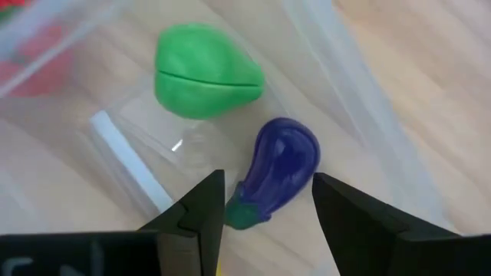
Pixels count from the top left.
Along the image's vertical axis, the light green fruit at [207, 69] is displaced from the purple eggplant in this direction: up.
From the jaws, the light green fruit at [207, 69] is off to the left as seen in the photo.
